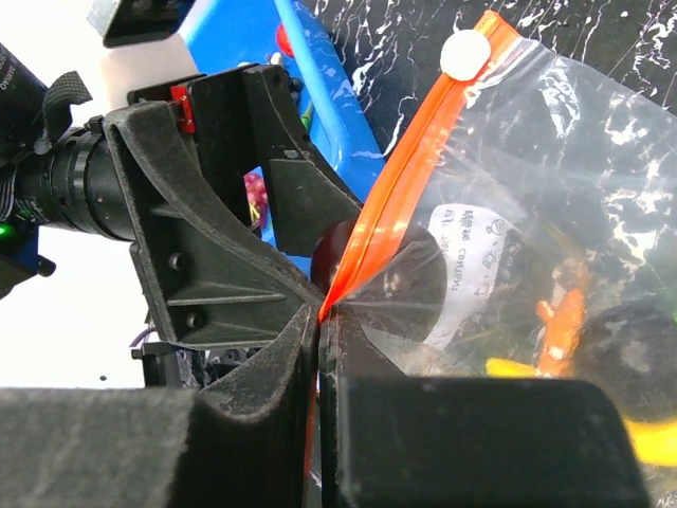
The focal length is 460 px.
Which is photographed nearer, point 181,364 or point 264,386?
point 264,386

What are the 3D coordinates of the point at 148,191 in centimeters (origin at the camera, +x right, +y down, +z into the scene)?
(-7.0, -2.3, 17.1)

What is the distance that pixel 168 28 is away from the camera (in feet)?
0.63

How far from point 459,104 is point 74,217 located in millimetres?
188

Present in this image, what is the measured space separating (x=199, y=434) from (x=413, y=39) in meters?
0.54

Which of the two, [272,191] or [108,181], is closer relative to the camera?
[108,181]

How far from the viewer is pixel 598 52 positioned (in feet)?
1.19

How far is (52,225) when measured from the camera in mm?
241

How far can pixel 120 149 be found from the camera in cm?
15.9

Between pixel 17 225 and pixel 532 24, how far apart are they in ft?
1.40

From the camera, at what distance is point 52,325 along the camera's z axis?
27.92 inches

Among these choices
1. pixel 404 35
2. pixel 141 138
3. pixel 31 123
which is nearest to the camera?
pixel 141 138

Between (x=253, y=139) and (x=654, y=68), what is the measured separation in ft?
0.99

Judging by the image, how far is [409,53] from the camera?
0.51m

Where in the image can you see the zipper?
(406, 191)

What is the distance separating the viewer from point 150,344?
471 mm

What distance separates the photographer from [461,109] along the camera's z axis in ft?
0.52

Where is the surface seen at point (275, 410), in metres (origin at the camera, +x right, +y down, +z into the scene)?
(-0.009, 0.023, 0.067)

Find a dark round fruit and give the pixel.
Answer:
(639,356)
